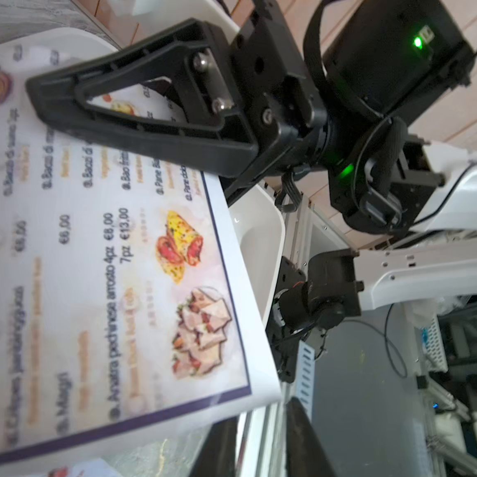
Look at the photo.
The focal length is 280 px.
### Do I correct left or right to get aligned with the top DIM SUM INN menu? Answer in JSON.
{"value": "left"}

### How much distance separates the camera from the top DIM SUM INN menu? Answer in cm. Answer in JSON.
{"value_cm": 8.4}

